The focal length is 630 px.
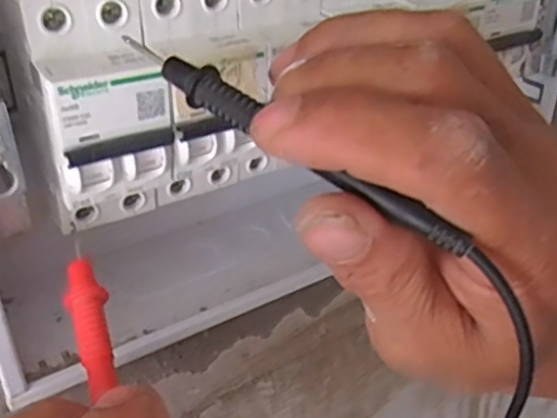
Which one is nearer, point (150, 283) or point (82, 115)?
point (82, 115)

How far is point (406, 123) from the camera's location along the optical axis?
5.59 inches

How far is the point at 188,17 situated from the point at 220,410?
0.18m

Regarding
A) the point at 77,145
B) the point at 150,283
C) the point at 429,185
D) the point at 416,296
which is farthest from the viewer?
the point at 150,283

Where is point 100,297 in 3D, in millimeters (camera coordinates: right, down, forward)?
(-56, 28, 200)

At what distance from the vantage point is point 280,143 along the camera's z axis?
0.491 ft

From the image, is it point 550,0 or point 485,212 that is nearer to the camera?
point 485,212

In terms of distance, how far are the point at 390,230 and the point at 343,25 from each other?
0.207ft

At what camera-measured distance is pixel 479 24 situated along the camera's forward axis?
0.871 ft

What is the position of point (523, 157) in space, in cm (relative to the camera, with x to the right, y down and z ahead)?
(6.4, -1.3, 16.4)

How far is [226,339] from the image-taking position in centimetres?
27.9

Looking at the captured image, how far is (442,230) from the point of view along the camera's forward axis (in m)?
0.15

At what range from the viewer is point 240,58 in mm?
208

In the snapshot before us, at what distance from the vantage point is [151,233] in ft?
0.96

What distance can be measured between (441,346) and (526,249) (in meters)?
0.04

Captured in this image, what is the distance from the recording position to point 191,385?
278mm

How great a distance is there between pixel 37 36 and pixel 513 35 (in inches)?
7.81

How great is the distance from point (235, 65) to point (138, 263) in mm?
119

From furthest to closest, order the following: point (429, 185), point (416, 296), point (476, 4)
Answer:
point (476, 4) > point (416, 296) > point (429, 185)

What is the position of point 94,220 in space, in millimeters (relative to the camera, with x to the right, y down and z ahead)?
(-68, 4, 233)

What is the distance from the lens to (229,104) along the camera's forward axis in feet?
0.56

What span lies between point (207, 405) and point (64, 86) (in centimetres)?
16.8

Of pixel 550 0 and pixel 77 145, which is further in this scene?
pixel 550 0
